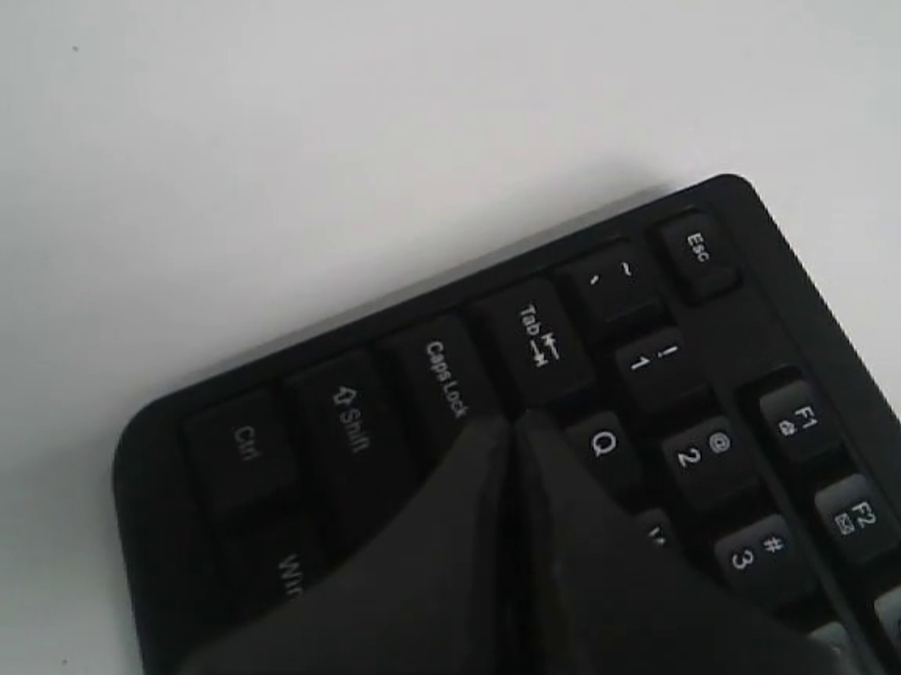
Q1. Tool tip moves 5.6 centimetres along its heading. Still short of the keyboard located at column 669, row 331 afterwards? Return a boolean.
A1. False

Q2. Could you tell me how far to the left or right the keyboard is from the fingers? Answer in a sentence.
A2. The lateral shift required before the jaws line up with the keyboard is 3.1 centimetres to the right.

Q3. For alignment with the keyboard, how much vertical motion in the tool frame does the gripper need? Answer in a sentence.
A3. The TCP, moving up or down in the tool frame to center on the keyboard, needs to go 1.5 centimetres up.

